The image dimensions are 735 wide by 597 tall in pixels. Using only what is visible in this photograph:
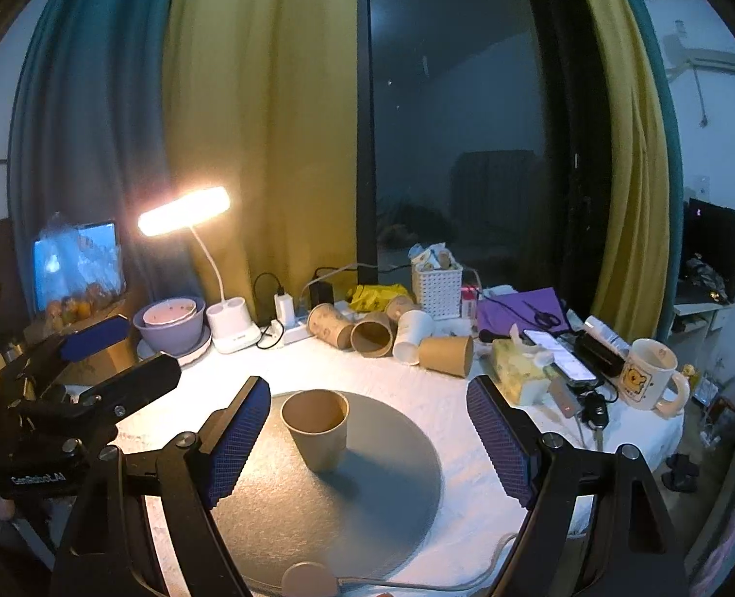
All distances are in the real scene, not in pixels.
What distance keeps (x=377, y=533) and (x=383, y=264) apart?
603 mm

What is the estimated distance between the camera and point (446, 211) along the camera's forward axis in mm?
863

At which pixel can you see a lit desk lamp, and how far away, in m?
(185, 217), 0.389 m

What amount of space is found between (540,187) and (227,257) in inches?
44.79

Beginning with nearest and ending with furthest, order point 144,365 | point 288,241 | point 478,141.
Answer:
point 144,365, point 288,241, point 478,141

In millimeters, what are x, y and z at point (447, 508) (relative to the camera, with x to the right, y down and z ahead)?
(83, 220, 248)

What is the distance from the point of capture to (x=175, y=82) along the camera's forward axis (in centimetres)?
35.9

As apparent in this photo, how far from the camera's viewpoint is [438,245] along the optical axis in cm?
64.3

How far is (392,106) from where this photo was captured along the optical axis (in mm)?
669

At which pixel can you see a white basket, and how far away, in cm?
(436, 283), 61.7 cm

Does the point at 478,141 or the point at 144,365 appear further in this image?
the point at 478,141

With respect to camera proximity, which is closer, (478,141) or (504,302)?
(504,302)

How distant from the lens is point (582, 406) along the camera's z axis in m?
0.329

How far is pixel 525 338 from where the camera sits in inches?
18.49

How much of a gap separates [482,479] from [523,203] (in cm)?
103.3

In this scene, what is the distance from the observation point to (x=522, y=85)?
2.640ft

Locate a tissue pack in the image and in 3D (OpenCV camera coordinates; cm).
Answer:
(517,365), at (22.6, 10.1, 40.3)

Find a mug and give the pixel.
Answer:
[646,375]

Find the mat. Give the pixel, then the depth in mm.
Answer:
(333, 494), 272 mm

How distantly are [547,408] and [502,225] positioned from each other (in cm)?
79.9

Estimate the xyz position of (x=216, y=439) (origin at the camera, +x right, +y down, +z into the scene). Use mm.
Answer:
(-45, 42, 74)

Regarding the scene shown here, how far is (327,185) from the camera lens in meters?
0.550

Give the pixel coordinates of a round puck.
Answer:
[309,579]
